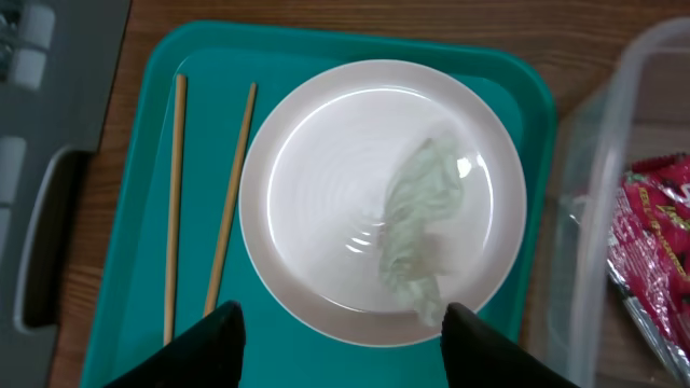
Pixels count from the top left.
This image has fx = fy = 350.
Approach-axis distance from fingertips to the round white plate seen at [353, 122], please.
Roughly 16.7 centimetres.

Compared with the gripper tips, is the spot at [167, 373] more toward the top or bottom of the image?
Bottom.

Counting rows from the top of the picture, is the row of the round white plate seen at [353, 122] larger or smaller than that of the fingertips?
Smaller.

